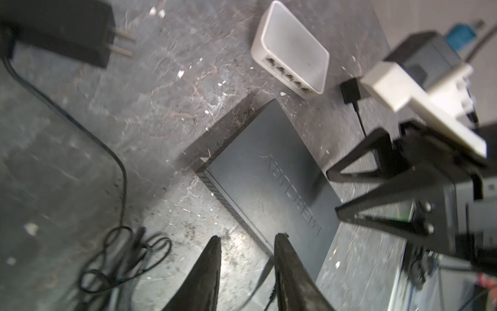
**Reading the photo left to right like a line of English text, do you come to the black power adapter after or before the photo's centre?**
before

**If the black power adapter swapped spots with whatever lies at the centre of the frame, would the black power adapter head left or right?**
right

